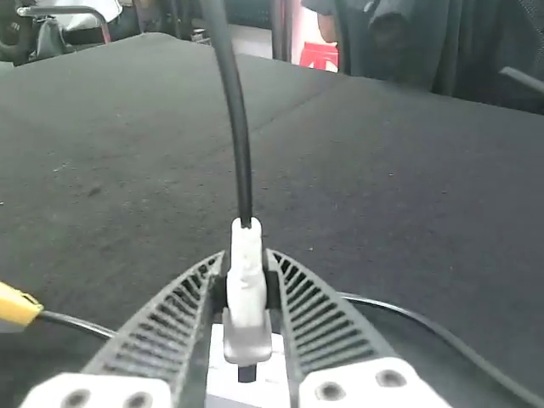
the white plug at (246, 280) long side: 4.4 centimeters.
object width the white plug at (246, 280): 1.2 centimeters.
depth of the white plug at (246, 280): 11.7 centimeters.
